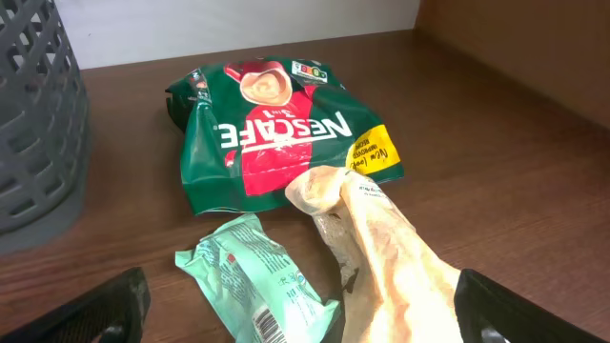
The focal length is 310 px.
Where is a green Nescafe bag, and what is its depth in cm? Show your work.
Position in the image: (276, 133)
Edges: (183, 148), (372, 110)
Apparent size = √((372 − 183)² + (148 − 110)²) = 193 px
True size ≈ 18.3 cm
Distance from the camera = focal length × true size ÷ apparent size = 310 × 18.3 ÷ 193 = 29.4 cm
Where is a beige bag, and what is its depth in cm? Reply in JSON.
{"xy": [391, 249], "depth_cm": 21.7}
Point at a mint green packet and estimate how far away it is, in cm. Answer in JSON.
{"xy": [254, 276], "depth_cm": 21.2}
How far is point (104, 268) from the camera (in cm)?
25.4
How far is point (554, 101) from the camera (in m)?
0.476
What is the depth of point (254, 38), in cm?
59.3
